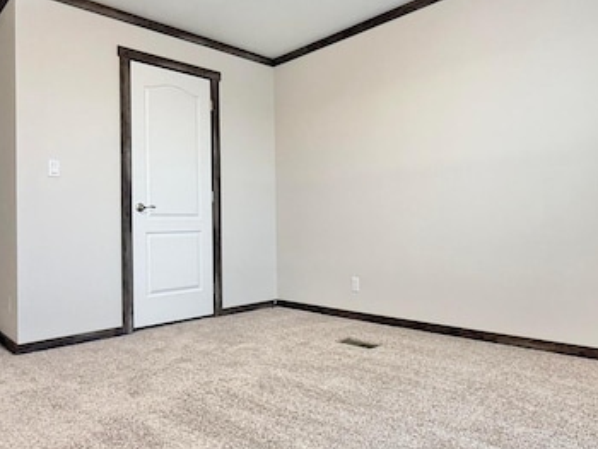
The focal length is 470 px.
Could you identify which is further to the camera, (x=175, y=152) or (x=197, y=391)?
(x=175, y=152)

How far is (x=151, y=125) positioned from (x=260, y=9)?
1273mm

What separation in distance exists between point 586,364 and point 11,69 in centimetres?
405

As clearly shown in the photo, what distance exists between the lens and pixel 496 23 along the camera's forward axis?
3104mm

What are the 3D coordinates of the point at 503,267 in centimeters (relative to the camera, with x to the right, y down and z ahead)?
(136, 28, 310)

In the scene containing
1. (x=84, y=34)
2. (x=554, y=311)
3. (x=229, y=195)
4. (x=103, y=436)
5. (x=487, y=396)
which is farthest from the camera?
(x=229, y=195)

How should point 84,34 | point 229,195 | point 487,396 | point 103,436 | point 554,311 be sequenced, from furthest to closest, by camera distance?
point 229,195
point 84,34
point 554,311
point 487,396
point 103,436

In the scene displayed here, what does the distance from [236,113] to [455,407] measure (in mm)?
3318

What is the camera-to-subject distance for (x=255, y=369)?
8.67 feet

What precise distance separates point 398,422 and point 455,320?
5.31 feet

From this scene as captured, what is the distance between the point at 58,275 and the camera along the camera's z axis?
331 cm

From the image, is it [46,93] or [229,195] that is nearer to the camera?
[46,93]

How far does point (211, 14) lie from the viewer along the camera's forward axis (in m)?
3.76

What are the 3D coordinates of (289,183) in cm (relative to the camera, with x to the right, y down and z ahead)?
(-9, -41, 466)

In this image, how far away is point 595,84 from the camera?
2.68 m

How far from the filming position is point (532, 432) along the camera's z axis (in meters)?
1.78

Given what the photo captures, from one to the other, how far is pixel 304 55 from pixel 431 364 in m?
3.10

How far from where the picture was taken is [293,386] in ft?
7.72

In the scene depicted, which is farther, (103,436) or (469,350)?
(469,350)

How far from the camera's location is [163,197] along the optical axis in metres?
3.94

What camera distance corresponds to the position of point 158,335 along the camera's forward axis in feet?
11.6

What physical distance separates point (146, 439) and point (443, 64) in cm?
303

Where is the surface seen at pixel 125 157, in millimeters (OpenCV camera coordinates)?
(-1335, -517, 3663)
